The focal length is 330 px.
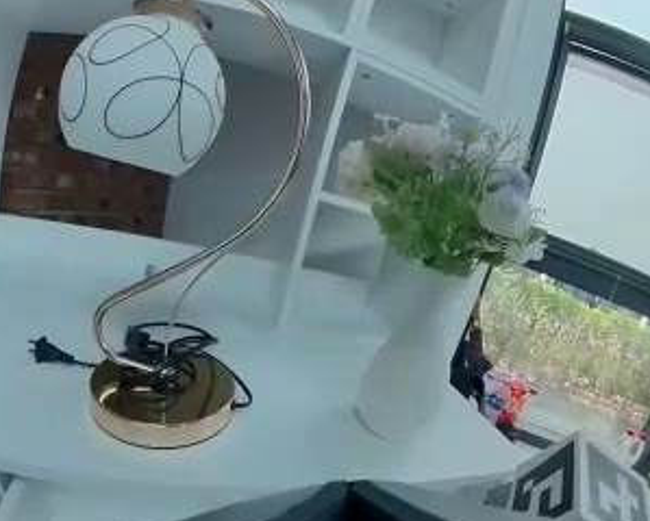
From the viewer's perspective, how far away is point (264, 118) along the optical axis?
0.992 metres

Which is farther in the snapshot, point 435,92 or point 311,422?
point 435,92

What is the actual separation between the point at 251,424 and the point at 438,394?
21.0 centimetres

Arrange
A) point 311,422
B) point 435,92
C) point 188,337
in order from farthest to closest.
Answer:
point 435,92 > point 188,337 > point 311,422

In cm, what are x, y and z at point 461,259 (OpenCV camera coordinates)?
(13.0, -0.4, 29.9)

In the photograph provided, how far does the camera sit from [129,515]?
25.0cm

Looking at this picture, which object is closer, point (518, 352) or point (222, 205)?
point (222, 205)

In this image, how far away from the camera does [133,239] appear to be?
697 millimetres

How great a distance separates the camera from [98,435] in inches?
9.20

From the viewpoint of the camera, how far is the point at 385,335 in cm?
70.6

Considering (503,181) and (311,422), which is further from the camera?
(311,422)

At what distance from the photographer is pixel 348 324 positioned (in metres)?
0.717

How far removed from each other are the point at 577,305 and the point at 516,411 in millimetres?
512

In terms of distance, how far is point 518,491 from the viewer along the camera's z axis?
0.147 m

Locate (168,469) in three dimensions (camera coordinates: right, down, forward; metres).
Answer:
(-0.133, 0.168, 0.222)

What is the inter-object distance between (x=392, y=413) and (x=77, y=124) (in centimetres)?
39.0

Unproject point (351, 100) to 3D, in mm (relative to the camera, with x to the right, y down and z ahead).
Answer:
(56, -365, 731)

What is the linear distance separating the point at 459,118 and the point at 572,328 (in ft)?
3.497

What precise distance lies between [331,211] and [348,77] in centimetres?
43.0

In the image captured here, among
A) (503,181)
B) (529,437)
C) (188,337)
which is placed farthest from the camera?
(529,437)

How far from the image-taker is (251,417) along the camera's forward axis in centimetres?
32.1

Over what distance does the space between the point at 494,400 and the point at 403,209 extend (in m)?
1.032

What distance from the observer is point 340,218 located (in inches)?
36.41
